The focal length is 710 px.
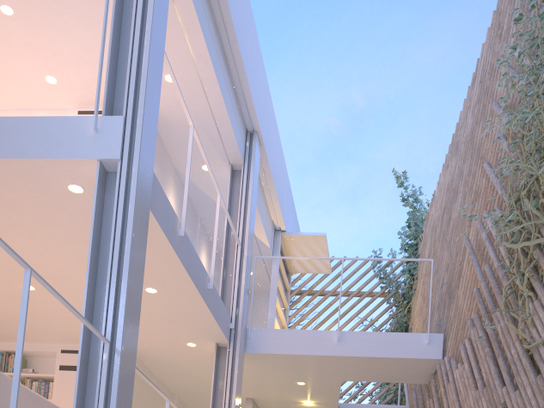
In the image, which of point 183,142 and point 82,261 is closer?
point 82,261

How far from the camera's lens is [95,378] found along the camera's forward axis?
2.60m

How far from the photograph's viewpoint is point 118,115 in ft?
10.2

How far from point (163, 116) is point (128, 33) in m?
1.51

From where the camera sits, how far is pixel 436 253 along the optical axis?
17.7 ft

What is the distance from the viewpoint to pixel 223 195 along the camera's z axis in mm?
5424

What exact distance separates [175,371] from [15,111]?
5.82ft

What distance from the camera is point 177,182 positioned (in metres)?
5.23

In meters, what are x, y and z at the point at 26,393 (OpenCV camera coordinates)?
(-0.93, 0.66, 2.67)

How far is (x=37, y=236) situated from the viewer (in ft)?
11.5

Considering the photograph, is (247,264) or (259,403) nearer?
(247,264)

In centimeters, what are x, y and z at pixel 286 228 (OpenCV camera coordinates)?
(12, 19, 625)

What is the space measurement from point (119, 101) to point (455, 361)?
206 centimetres

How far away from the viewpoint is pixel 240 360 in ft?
14.7

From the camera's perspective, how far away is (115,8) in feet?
10.6

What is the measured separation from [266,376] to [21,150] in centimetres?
256

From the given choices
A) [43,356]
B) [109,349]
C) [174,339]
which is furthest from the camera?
[43,356]

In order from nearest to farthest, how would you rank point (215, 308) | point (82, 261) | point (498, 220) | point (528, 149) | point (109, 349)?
point (109, 349) < point (528, 149) < point (498, 220) < point (82, 261) < point (215, 308)

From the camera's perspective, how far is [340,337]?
181 inches

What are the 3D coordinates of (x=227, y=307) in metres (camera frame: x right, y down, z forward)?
(-0.29, 0.60, 4.70)

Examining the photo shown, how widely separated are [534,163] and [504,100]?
663 millimetres

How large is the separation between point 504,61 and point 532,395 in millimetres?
999

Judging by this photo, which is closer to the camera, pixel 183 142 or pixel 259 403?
pixel 183 142
